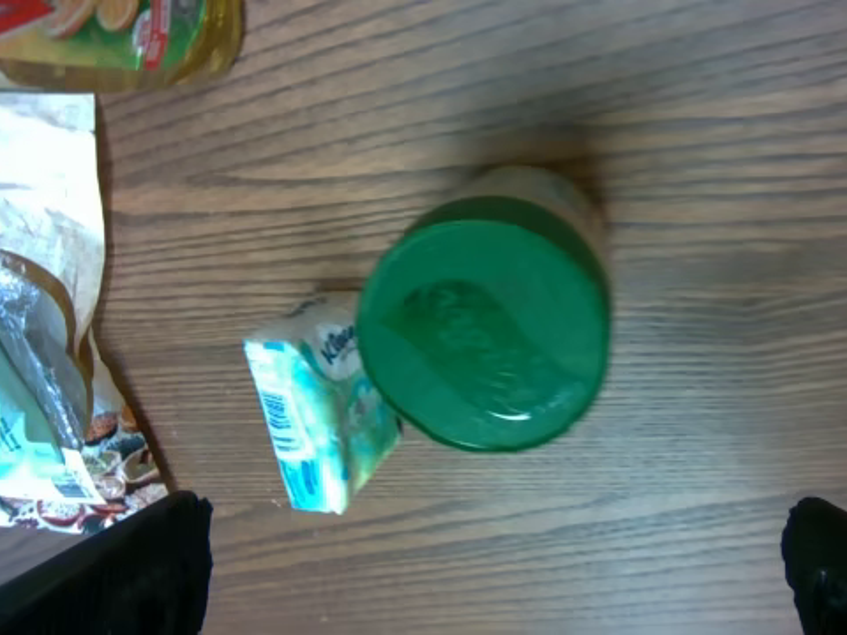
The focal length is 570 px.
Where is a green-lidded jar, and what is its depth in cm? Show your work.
Position in the image: (484, 320)
Edges: (412, 225), (590, 402)
Size in pixels = sqrt((590 - 412)**2 + (402 - 225)**2) = 251 px
Real size ~ 6.3 cm
Depth = focal length * real size / size in pixels = 570 * 6.3 / 251 = 14.3 cm
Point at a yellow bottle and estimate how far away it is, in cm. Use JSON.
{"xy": [32, 44], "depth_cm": 14.3}
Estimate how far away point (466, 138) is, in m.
0.21
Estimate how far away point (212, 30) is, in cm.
19.1
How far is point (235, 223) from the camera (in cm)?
23.3
